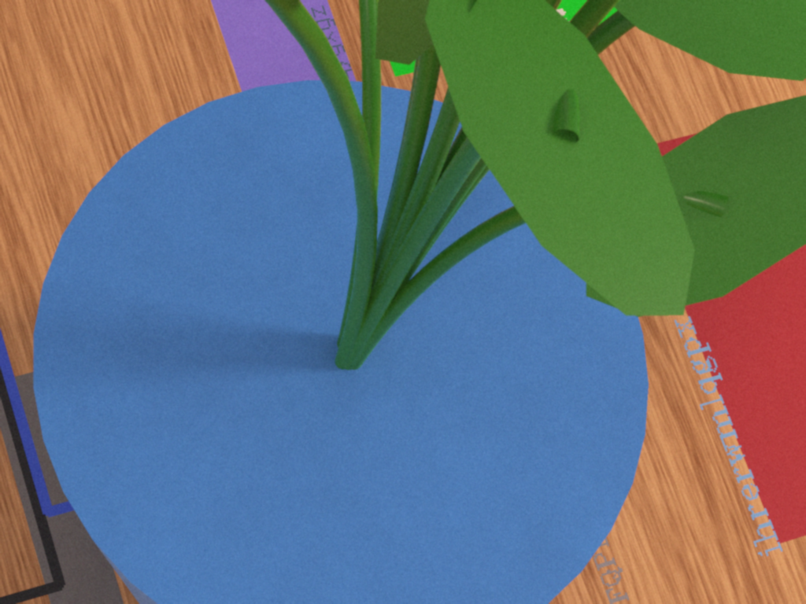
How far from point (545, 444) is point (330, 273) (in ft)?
0.216

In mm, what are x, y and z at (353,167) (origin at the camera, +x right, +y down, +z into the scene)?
(-9, -24, 351)

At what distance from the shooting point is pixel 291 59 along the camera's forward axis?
64.6 cm

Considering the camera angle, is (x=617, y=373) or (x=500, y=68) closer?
(x=500, y=68)

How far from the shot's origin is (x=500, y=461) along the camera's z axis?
0.471 m

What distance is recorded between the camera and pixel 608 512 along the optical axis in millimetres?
471

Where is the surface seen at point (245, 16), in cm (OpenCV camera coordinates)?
(-5.1, -9.3, 64.9)

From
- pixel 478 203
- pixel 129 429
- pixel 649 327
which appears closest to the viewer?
pixel 129 429

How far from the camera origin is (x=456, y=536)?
18.20 inches

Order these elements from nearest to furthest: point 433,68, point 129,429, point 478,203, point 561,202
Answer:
point 561,202, point 433,68, point 129,429, point 478,203

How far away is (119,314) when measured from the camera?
466 millimetres

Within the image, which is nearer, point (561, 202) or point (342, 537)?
point (561, 202)

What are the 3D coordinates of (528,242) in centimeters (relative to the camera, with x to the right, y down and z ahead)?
(3.1, -1.5, 49.2)

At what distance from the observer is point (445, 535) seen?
0.462 meters

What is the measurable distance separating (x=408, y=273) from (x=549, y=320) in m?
0.078

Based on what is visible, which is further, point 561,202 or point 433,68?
point 433,68

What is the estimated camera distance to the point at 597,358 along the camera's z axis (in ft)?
1.589

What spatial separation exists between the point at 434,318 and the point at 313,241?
0.035 meters

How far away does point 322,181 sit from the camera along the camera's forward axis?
0.487 m

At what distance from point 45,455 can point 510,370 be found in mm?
172

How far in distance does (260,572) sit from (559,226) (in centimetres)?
21.2

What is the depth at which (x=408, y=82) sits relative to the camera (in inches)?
25.65
